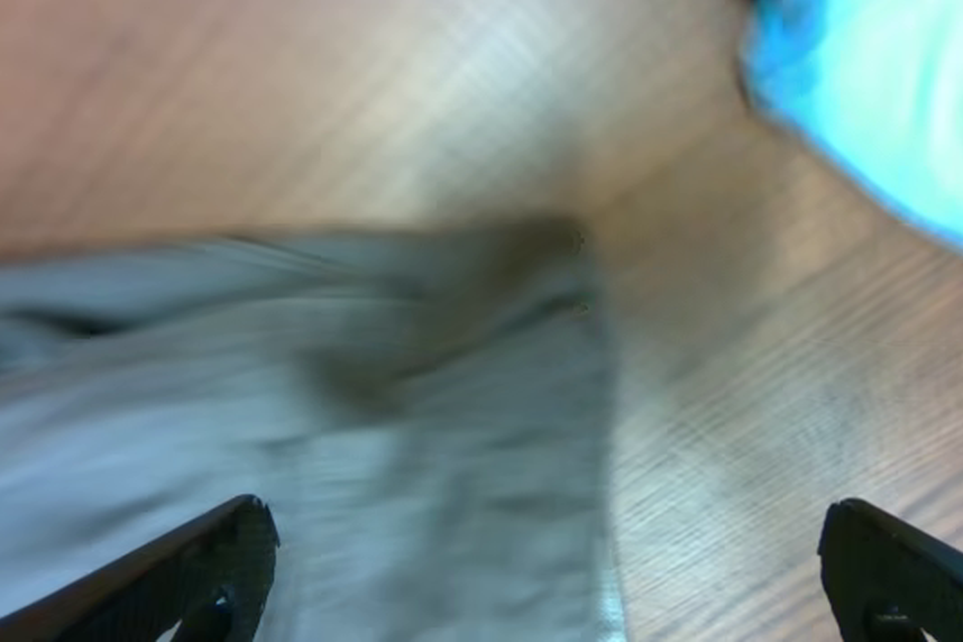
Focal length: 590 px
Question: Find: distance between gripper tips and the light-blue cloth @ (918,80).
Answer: about 13.6 centimeters

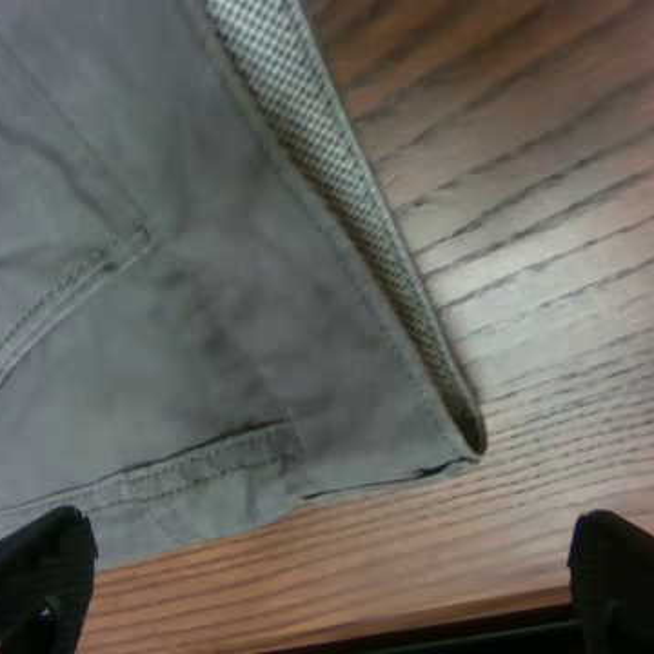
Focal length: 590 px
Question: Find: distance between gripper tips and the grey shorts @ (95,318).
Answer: about 9.2 centimeters

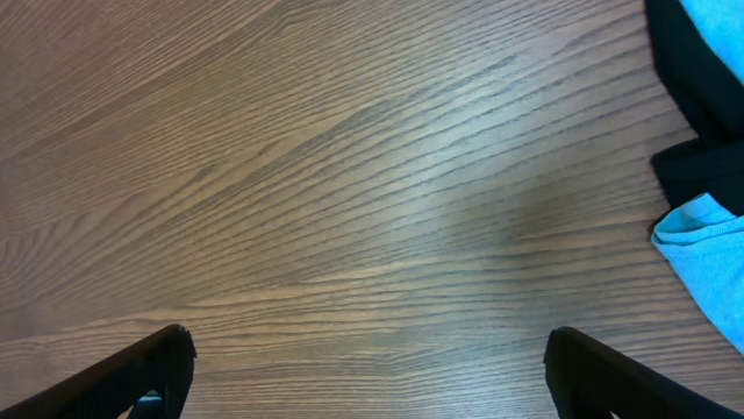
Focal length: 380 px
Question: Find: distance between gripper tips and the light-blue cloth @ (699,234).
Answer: about 21.3 centimeters

